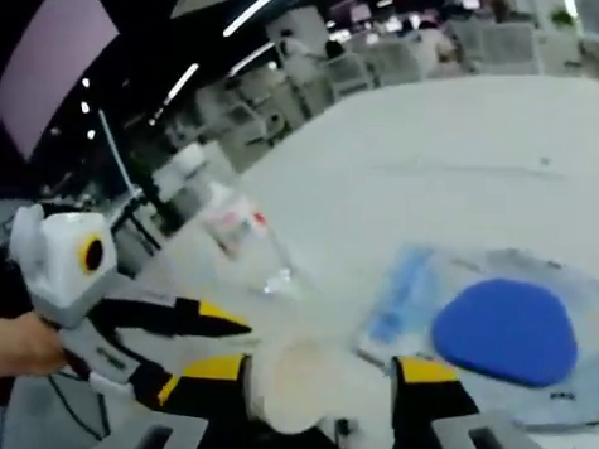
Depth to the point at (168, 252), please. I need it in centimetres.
57.0 centimetres.
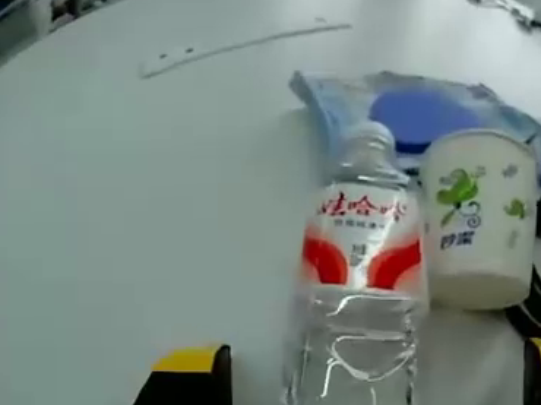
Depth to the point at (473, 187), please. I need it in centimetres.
11.8 centimetres.
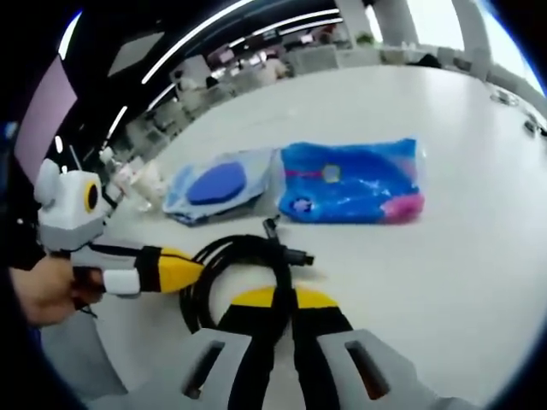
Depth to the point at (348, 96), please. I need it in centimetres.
34.0 centimetres.
